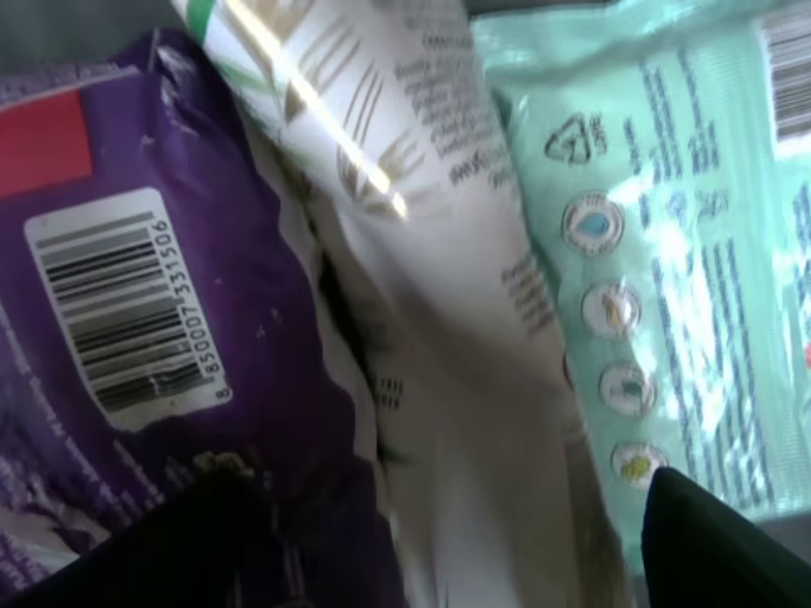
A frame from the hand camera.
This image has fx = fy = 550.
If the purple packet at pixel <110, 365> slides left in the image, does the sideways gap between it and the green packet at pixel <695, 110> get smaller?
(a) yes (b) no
(b) no

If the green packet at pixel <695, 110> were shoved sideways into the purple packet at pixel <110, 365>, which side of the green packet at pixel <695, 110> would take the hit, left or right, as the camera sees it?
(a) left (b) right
(a) left

